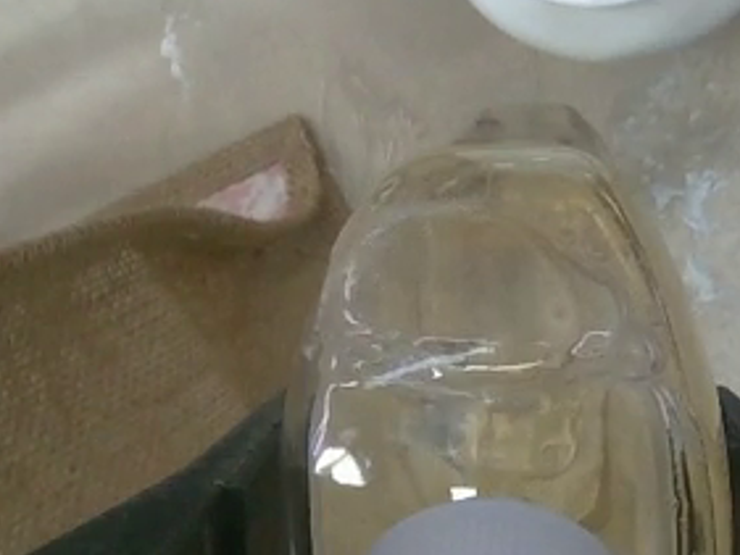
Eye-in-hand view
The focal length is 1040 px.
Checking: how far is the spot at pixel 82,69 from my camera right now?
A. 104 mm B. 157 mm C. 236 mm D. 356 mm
D.
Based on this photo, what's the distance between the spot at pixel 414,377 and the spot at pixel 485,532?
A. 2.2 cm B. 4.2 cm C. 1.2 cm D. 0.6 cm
A.
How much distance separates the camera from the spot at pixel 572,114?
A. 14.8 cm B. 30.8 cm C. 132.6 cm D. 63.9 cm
B.
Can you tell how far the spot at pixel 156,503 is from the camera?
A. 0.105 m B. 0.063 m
A.
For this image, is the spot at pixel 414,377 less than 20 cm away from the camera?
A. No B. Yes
B.
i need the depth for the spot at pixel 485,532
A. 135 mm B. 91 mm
B.
